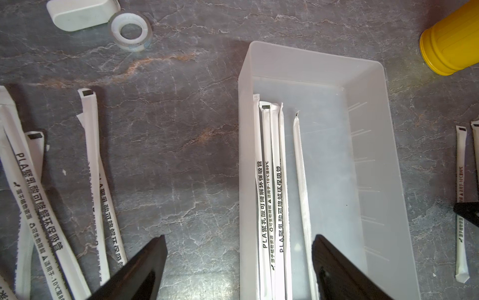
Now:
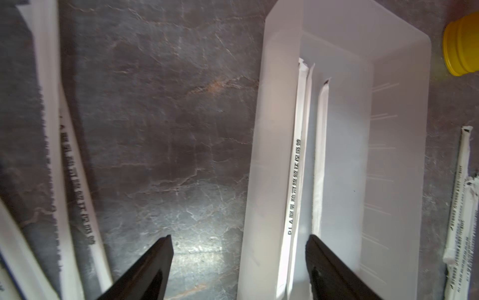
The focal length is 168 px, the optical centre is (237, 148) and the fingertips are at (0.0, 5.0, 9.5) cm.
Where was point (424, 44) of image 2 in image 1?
[377, 68]
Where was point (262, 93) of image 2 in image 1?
[240, 134]
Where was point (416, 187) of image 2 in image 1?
[398, 194]
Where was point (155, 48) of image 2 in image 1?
[158, 119]
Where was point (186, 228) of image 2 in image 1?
[191, 252]
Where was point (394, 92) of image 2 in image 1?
[364, 110]
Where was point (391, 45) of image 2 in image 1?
[349, 73]
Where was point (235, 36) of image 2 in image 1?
[216, 96]
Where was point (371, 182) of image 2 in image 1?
[363, 194]
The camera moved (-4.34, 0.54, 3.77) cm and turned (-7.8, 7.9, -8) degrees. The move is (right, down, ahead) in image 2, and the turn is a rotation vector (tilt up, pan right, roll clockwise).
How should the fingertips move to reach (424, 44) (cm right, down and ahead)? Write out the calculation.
Match in image 1: (377, 68)
Lens distortion: small
With the camera's turn undone = (377, 68) rotated by (7.8, -7.9, 8) degrees = (359, 67)
Parallax in x = 359 − 424 = -65 px
Pixels from centre = 359 − 237 = 122 px
Depth = (focal length × move right − pixels from centre × move ahead) ÷ parallax = (168 × (-4.34) − 122 × 3.77) ÷ (-65) = (-729.12 − 459.94) ÷ (-65) = -1189.06 ÷ (-65) = 18.3 cm
Right of the camera ≈ 20.5 cm
Down from the camera ≈ -10.7 cm
From the fingertips = (right, down, depth) − fingertips = (20.5, -10.7, 18.3) − (0.0, 5.0, 9.5) = (20.5, -15.7, 8.8) cm
Would the fingertips close on that exact spot? no
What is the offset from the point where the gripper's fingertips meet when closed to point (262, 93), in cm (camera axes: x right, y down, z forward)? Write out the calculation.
Match in image 1: (240, 134)
Lens distortion: small
With the camera's turn undone = (240, 134) rotated by (7.8, -7.9, 8) degrees = (220, 109)
Parallax in x = 220 − 262 = -42 px
Pixels from centre = 220 − 237 = -17 px
Depth = (focal length × move right − pixels from centre × move ahead) ÷ parallax = (168 × (-4.34) − (-17) × 3.77) ÷ (-42) = (-729.12 − (-64.09)) ÷ (-42) = -665.03 ÷ (-42) = 15.8 cm
Right of the camera ≈ 2.4 cm
Down from the camera ≈ -4.8 cm
From the fingertips = (right, down, depth) − fingertips = (2.4, -4.8, 15.8) − (0.0, 5.0, 9.5) = (2.4, -9.8, 6.3) cm
Would the fingertips close on that exact spot? no
